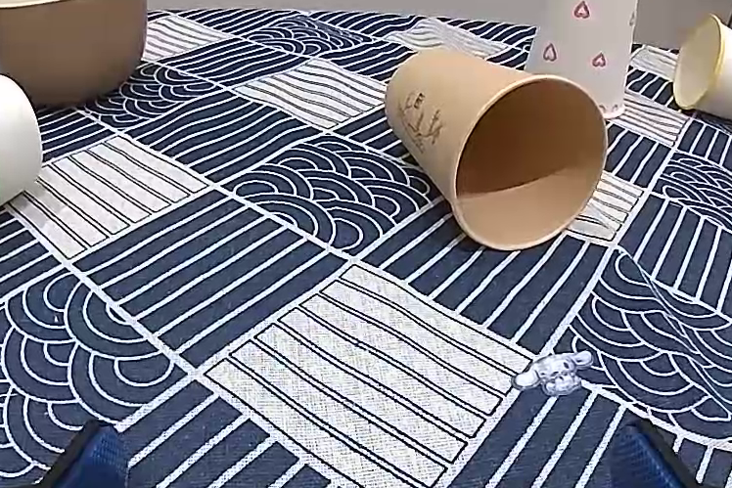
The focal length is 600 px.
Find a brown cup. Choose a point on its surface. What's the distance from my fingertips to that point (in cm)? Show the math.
Where the fingertips would meet: at (364, 416), depth ≈ 13.1 cm
Brown cup: at (499, 146), depth ≈ 26.2 cm
Ahead = object depth - fingertip depth = 26.2 - 13.1 = 13.1 cm
Right of the fingertips ≈ 6.0 cm
Down from the fingertips ≈ -8.5 cm
Total distance = sqrt(ahead^2 + right^2 + down^2) = sqrt(13.1^2 + 6.0^2 + (-8.5)^2) = 16.7 cm
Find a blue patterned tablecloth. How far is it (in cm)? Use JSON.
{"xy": [326, 362], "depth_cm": 18.1}
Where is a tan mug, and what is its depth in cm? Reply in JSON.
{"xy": [64, 30], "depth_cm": 26.6}
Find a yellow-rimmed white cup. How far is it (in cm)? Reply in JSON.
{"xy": [731, 72], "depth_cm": 34.3}
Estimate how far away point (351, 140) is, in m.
0.293
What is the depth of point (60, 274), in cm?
19.9
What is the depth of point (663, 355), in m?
0.193
